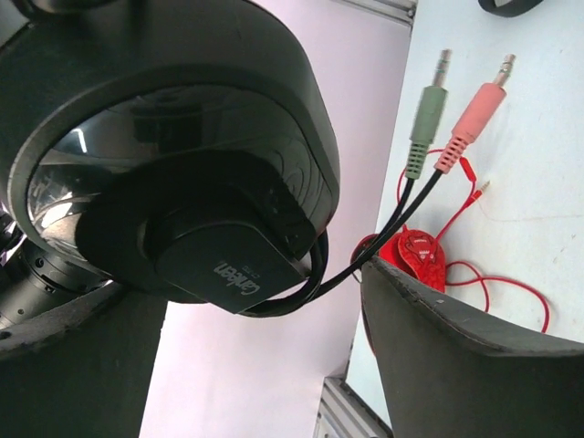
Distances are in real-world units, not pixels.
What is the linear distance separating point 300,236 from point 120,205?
4.1 cm

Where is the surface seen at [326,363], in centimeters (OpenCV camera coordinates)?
(6.6, 28.4, 77.5)

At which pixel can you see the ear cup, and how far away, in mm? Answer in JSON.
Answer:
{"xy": [151, 137], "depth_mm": 64}

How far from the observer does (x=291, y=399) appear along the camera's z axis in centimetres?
75.8

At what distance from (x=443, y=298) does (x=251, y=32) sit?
7.8cm

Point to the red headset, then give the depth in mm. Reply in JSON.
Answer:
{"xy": [419, 255], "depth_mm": 474}

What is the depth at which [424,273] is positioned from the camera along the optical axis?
46.4cm

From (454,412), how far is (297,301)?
0.194 feet

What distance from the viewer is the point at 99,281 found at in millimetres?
238

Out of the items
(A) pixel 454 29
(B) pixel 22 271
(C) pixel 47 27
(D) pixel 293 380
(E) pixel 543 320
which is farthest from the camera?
(D) pixel 293 380

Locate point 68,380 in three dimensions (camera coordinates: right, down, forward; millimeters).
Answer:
(-43, 31, 72)

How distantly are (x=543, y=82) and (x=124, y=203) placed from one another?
0.482 meters

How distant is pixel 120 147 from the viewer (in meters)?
0.063

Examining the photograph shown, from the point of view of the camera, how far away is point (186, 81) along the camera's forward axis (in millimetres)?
61

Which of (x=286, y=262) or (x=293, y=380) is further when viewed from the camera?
(x=293, y=380)

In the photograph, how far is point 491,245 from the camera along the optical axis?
0.450 m

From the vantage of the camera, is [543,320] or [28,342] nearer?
[28,342]

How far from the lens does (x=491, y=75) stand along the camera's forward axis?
501 mm

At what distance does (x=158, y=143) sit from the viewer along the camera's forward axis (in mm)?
65
